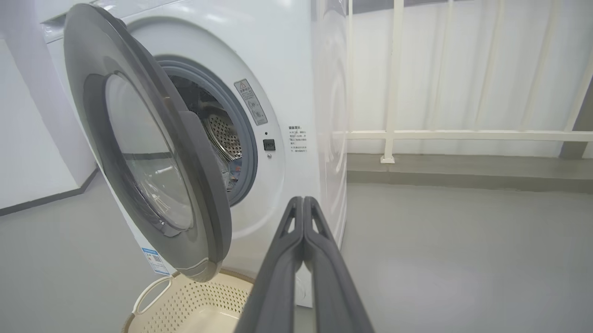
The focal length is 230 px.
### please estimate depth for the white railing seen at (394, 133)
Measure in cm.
122.5 centimetres

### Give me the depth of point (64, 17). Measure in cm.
42.0 centimetres

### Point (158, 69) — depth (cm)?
24.9 centimetres

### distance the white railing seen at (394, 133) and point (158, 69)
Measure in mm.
1202 millimetres

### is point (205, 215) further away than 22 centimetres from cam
yes

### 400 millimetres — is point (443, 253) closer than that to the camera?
no

